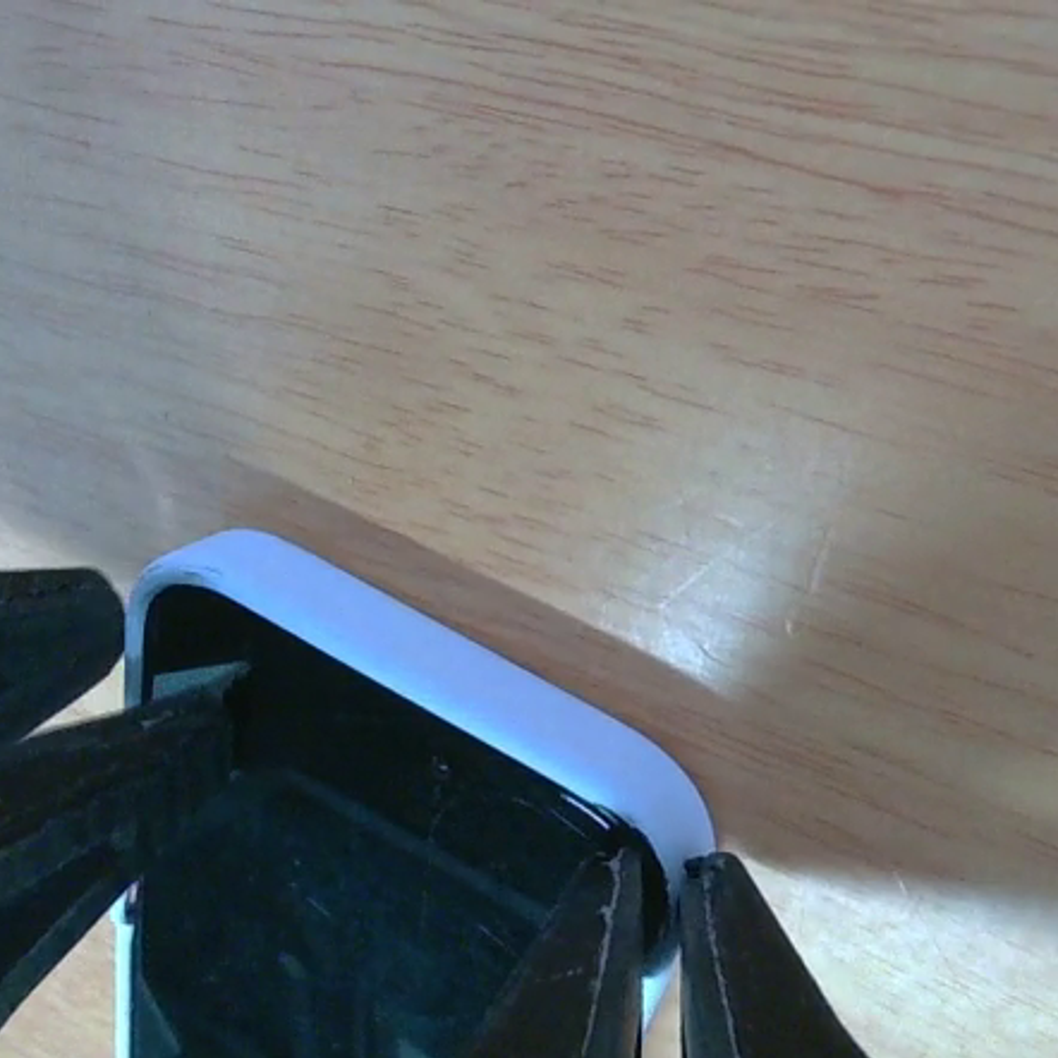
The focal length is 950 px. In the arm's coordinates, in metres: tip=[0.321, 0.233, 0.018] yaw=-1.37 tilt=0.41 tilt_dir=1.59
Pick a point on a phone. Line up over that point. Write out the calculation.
Phone: at (338, 922)
Spot straight below the gripper: (660, 900)
Offset right in the picture ≈ -0.044 m
Offset up in the picture ≈ -0.019 m
Picture right, in the arm's axes = (cos(yaw), sin(yaw)) = (cos(-1.37), sin(-1.37)) = (0.199, -0.980)
Picture up, in the arm's axes = (-sin(yaw), cos(yaw)) = (0.980, 0.199)
Move = offset right × picture right + offset up × picture up = -0.044 × (0.199, -0.980) + (-0.019) × (0.980, 0.199) = (-0.027, 0.039) m
New position = tip + move = (0.321, 0.233) + (-0.027, 0.039) = (0.294, 0.272) m
Distance to move = √((-0.027)² + 0.039²) = 0.047 m
Already lined up (within 0.02 m)? 0.047 ≥ 0.02, so no
